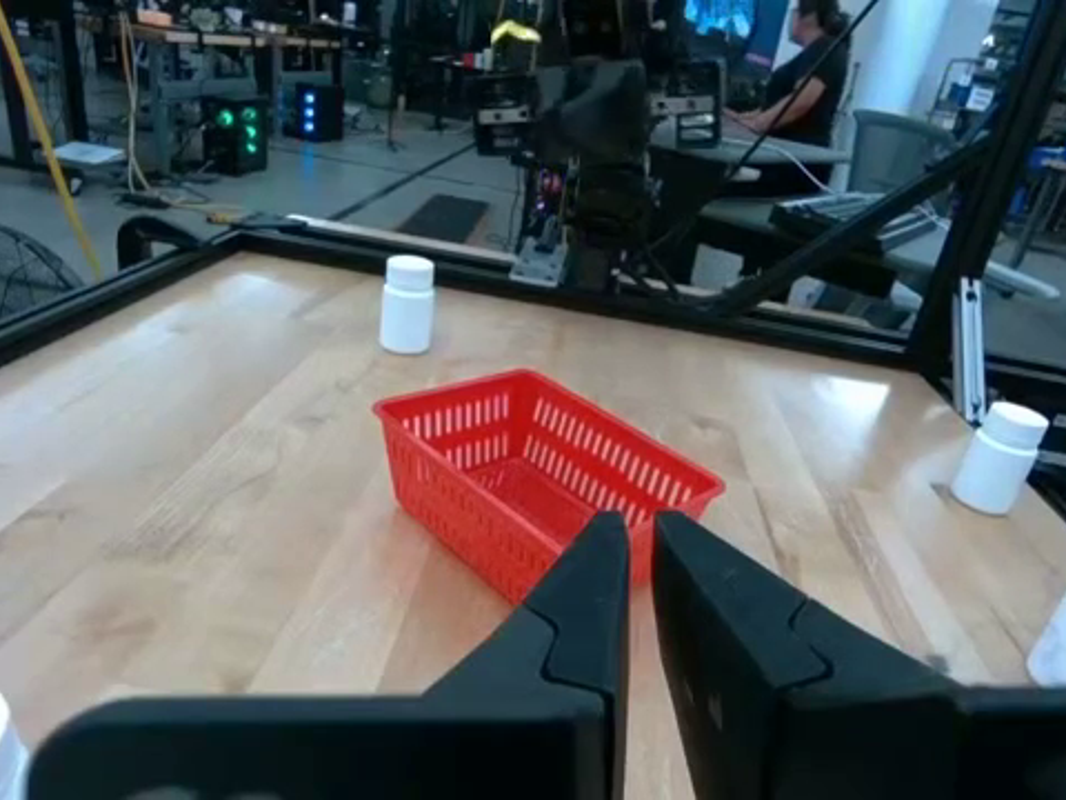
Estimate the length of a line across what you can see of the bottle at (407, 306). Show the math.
Physical size ≈ 7.4 cm
Endpoints: (403, 351), (412, 256)
Size in the image = sqrt((412 - 403)^2 + (351 - 256)^2) = 95 px
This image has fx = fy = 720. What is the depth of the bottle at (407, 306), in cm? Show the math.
Depth = focal length * physical size / size in the image = 720 * 7.4 / 95 = 56.1 cm
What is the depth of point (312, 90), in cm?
428.1
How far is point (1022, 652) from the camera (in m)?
0.36
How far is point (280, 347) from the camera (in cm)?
54.1
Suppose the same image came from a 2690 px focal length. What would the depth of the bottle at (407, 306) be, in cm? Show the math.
Depth = focal length * physical size / size in the image = 2690 * 7.4 / 95 = 209.5 cm
